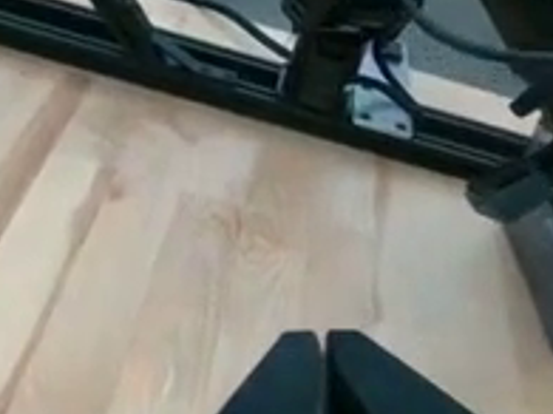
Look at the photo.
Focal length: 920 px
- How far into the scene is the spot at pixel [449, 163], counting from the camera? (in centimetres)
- It's about 73.6 cm away.
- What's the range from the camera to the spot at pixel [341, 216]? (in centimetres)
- Estimated at 65.2 cm.
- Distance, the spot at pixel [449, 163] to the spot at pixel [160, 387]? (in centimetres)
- That's roughly 35.0 cm.
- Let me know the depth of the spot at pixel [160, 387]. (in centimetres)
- The camera is 47.5 cm from the spot at pixel [160, 387].
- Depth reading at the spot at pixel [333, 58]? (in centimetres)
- That's 71.3 cm.
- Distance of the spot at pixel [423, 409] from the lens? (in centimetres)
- Close to 8.4 cm.
